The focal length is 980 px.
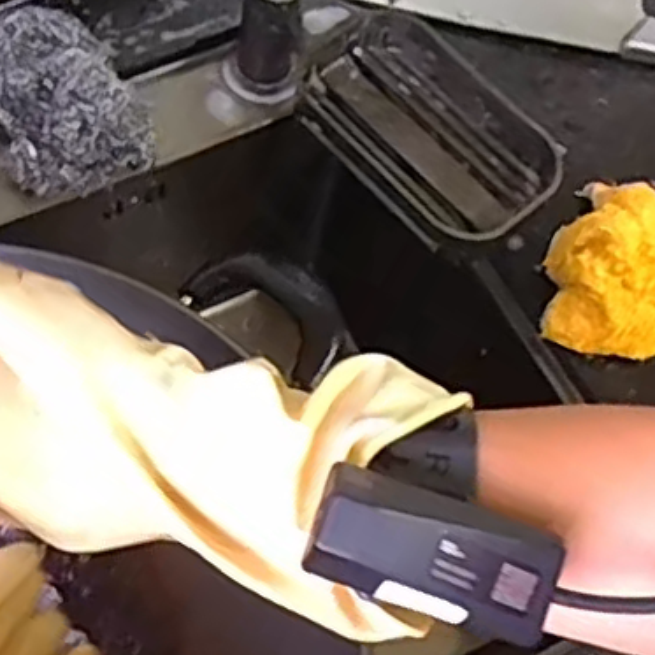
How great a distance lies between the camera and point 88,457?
1.038ft

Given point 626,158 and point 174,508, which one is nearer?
point 174,508

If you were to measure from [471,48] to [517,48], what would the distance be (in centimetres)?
3.0

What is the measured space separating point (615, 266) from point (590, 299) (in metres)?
0.021

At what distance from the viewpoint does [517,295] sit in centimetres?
58.6

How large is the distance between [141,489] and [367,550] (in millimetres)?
88

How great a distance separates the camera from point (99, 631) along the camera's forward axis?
49.7 cm

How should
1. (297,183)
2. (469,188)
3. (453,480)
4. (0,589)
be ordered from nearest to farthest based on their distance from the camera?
(453,480) < (0,589) < (469,188) < (297,183)

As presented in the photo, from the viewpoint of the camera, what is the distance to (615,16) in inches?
26.02

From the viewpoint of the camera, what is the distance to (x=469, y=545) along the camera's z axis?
269 mm

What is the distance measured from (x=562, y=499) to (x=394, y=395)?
0.060m

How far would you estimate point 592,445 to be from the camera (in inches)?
12.21

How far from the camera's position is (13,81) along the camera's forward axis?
1.866 feet

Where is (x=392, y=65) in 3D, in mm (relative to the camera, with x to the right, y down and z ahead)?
(37, -152, 589)

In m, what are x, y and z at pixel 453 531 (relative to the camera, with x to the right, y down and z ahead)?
(0.034, 0.056, 0.268)

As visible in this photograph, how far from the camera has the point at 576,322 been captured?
54.4 centimetres

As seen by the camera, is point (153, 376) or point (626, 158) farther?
point (626, 158)

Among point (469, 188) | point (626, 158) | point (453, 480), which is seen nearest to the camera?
point (453, 480)

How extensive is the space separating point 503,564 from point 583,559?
0.136ft

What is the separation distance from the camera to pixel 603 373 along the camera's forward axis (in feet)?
1.845

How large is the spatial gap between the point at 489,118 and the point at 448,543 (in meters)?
0.361

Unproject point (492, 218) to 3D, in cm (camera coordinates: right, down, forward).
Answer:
(9.0, -5.9, 55.7)
